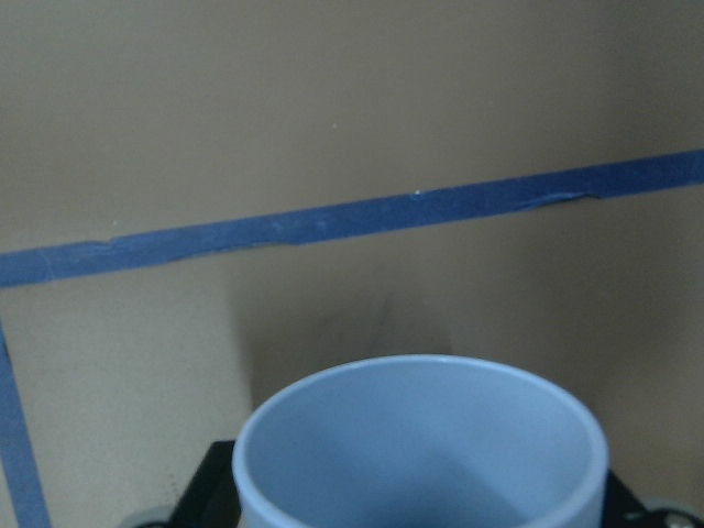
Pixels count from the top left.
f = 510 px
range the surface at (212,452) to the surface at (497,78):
0.131 metres
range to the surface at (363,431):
0.141 metres
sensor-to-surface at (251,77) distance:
0.145 metres
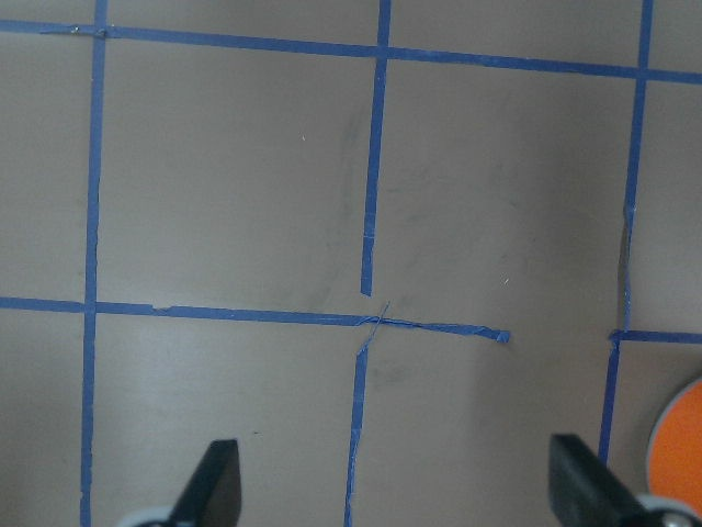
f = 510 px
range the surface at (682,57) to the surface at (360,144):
0.304 metres
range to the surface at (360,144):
0.453 metres
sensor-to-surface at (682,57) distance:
0.460 metres
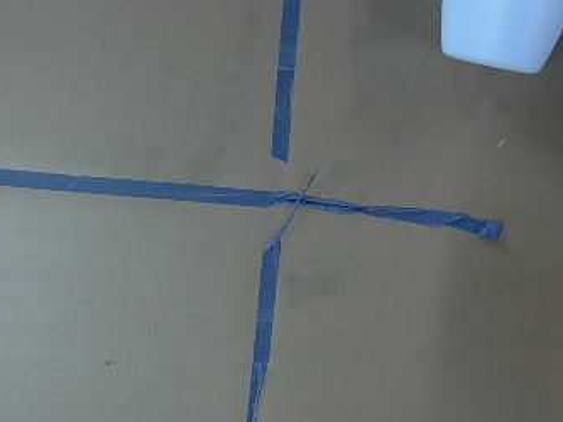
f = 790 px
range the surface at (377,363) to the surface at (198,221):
0.139 metres
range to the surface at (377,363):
0.479 metres
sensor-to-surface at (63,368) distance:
0.476 metres
